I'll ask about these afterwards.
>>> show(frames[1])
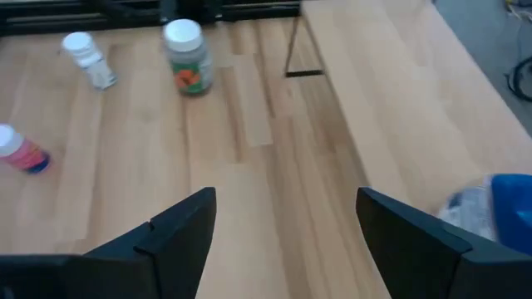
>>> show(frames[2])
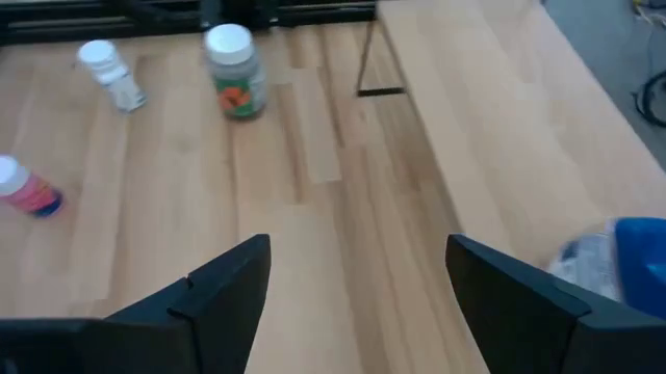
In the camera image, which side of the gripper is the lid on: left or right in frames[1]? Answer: left
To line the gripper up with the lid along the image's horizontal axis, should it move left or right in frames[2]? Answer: left
